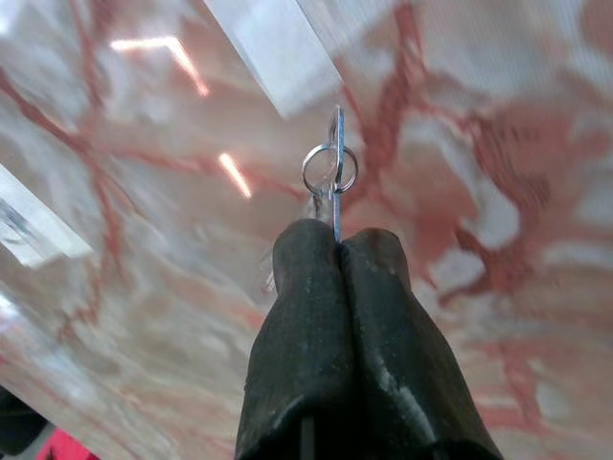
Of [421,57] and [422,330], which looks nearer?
[422,330]

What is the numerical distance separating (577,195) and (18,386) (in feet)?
2.232

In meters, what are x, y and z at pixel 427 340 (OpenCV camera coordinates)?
(0.018, 0.017, 0.062)

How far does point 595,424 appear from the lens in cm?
23.1

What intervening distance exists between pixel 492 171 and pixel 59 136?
235 millimetres

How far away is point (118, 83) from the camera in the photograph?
19.2 cm

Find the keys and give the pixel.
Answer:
(331,172)

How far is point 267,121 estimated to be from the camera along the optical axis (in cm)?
17.9

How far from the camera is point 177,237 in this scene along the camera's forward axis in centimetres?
24.6

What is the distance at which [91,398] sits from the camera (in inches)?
18.60

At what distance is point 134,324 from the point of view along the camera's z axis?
0.329m

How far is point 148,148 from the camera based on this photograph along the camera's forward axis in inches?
8.28

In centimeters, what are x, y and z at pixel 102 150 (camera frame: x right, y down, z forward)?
(-12.1, -4.7, 22.2)

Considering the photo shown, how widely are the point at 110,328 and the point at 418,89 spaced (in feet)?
1.076

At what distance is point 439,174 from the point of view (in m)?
0.169

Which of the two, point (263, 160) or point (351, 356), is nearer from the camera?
point (351, 356)

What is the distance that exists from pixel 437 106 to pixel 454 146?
1.8 cm

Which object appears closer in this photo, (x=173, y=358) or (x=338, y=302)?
(x=338, y=302)
